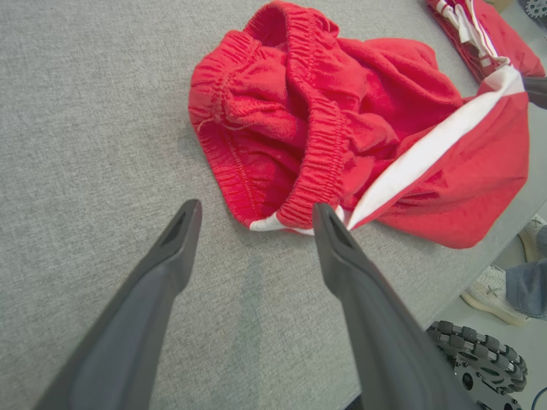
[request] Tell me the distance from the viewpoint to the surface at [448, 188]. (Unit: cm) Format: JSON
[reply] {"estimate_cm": 17.3}
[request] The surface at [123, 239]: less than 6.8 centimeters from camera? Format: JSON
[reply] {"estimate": false}
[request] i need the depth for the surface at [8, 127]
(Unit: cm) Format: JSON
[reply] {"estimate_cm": 11.2}
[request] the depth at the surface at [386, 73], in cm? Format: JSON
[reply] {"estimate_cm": 16.5}
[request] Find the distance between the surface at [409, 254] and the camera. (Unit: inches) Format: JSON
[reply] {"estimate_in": 8.4}
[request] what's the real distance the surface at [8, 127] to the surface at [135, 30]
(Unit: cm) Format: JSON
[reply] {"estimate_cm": 9.3}
